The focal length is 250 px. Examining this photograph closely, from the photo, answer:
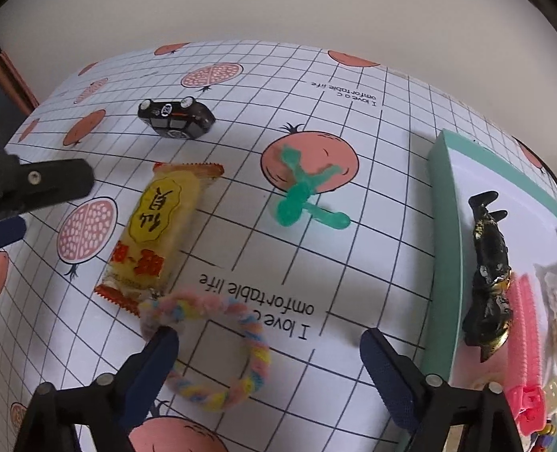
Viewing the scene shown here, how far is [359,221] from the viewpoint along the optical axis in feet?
0.49

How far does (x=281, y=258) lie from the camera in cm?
13.8

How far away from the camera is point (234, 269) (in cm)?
13.6

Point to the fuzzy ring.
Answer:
(211, 348)

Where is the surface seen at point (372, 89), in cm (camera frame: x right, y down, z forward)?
(10.1, -15.0, 22.1)

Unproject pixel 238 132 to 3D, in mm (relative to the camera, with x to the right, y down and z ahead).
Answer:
(-32, -77, 188)

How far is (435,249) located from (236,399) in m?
0.15

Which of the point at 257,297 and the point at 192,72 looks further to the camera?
the point at 192,72

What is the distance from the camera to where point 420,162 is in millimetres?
173

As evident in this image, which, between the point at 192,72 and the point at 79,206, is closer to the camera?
the point at 79,206

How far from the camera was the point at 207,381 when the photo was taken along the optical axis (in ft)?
0.35

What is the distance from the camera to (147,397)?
2.44 inches

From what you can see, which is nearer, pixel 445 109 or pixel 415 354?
pixel 415 354

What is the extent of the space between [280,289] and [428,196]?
12.8 centimetres

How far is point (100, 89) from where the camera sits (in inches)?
10.85

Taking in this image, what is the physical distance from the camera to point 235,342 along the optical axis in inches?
4.61

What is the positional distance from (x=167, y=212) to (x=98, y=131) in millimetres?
201

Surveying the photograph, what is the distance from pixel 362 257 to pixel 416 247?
4.0 centimetres
